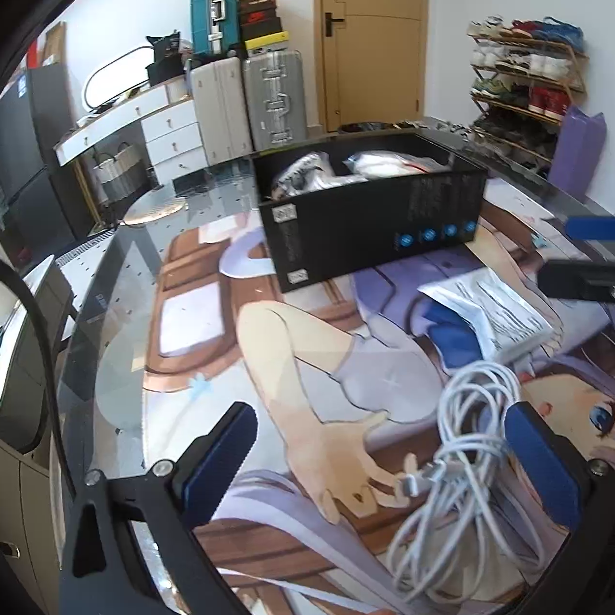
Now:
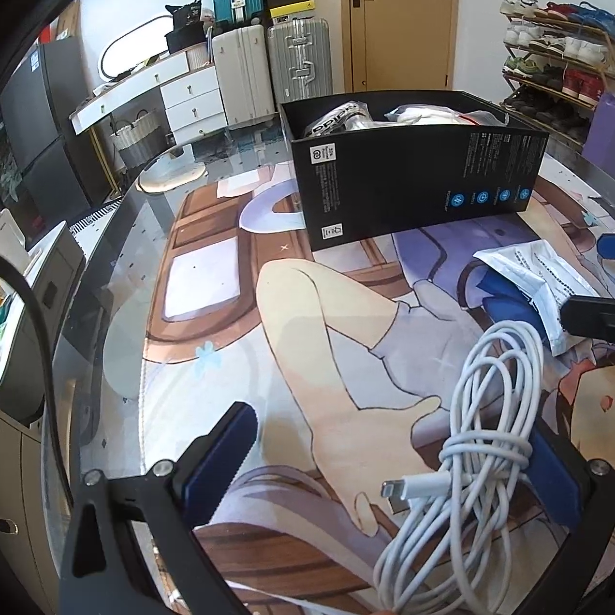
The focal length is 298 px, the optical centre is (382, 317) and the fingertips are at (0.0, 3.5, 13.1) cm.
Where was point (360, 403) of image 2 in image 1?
[323, 418]
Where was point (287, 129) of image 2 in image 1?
[255, 187]
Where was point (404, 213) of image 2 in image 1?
[358, 257]
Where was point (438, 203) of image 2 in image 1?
[388, 245]
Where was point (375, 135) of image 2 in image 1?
[329, 194]
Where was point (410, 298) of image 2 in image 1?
[363, 330]
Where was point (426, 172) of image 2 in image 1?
[375, 220]
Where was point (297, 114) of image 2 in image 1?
[265, 167]
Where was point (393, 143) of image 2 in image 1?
[345, 200]
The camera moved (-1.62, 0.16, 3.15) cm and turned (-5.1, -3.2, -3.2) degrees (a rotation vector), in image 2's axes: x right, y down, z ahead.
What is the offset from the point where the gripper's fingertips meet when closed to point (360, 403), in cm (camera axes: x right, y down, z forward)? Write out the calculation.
Match in image 1: (323, 418)
Lens distortion: too large to triangulate
Depth by eye ~ 12.5 cm
Right of the camera = (x - centre x) * depth / focal length = (360 - 382) * 12.5 / 298 = -0.9 cm
Down from the camera = (y - centre y) * depth / focal length = (403 - 317) * 12.5 / 298 = 3.6 cm
From the fingertips = (right, down, depth) - fingertips = (-0.9, 3.6, 12.5) - (0.0, 3.5, 13.1) = (-0.9, 0.1, -0.6) cm
Between the fingers? yes
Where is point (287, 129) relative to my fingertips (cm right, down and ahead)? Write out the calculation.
Match in image 1: (255, 187)
Lens distortion: too large to triangulate
Depth by eye ~ 14.1 cm
Right of the camera ~ -5.5 cm
Down from the camera ~ -10.9 cm
From the fingertips = (right, down, depth) - fingertips = (-5.5, -10.9, 14.1) - (0.0, 3.5, 13.1) = (-5.5, -14.4, 1.0) cm
Between the fingers? no
